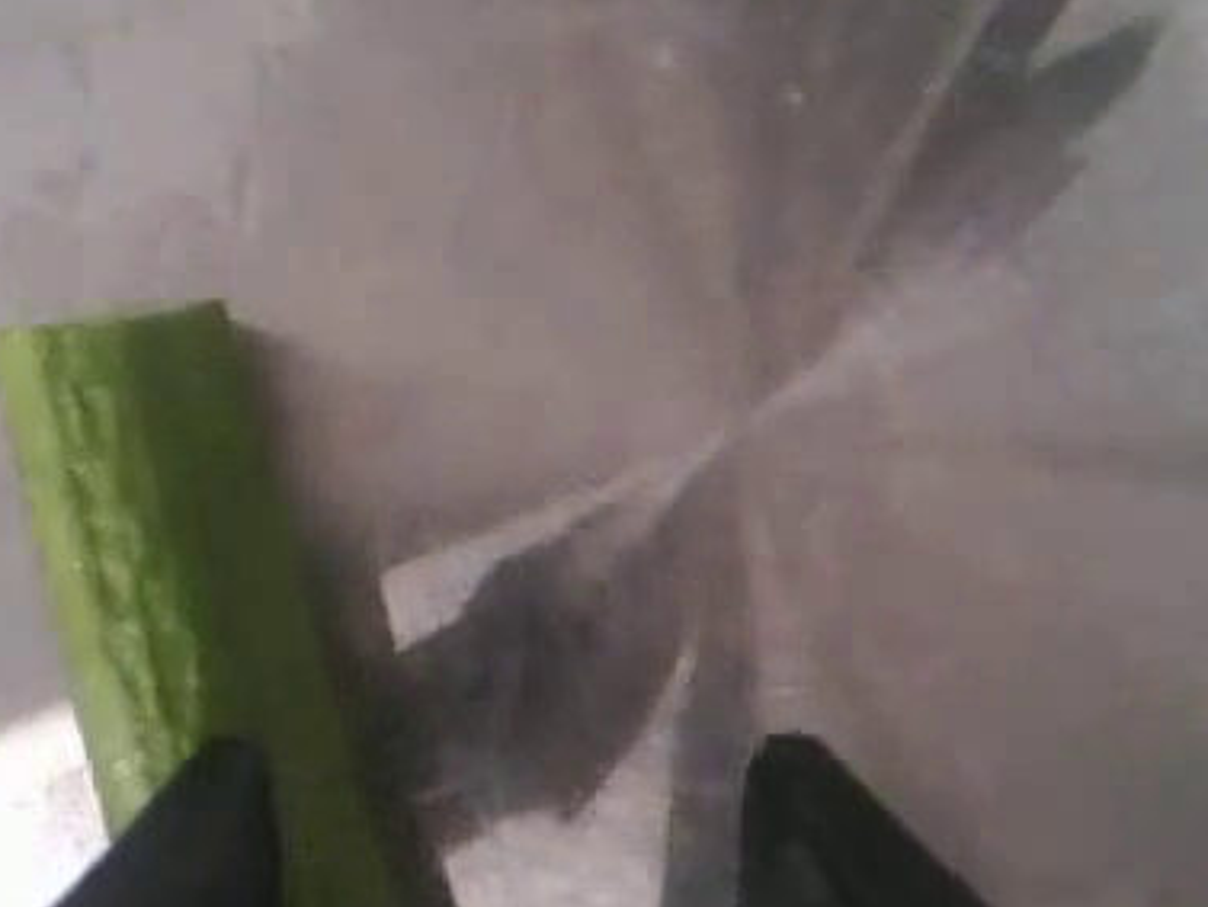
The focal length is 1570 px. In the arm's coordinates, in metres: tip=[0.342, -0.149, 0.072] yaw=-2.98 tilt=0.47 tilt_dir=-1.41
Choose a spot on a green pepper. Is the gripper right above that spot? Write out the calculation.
Green pepper: at (187, 597)
Spot straight below the gripper: (507, 790)
Gap right in the image ≈ -0.029 m
Gap up in the image ≈ 0.019 m
Image right, in the arm's axes = (cos(yaw), sin(yaw)) = (cos(-2.98), sin(-2.98)) = (-0.987, -0.161)
Image up, in the arm's axes = (-sin(yaw), cos(yaw)) = (0.161, -0.987)
Move = gap right * image right + gap up * image up = -0.029 * (-0.987, -0.161) + 0.019 * (0.161, -0.987) = (0.032, -0.014) m
New position = tip + move = (0.342, -0.149) + (0.032, -0.014) = (0.374, -0.163) m
Distance to move = sqrt(0.032^2 + (-0.014)^2) = 0.035 m
Lined up (within 0.02 m)? 0.035 >= 0.02, so no
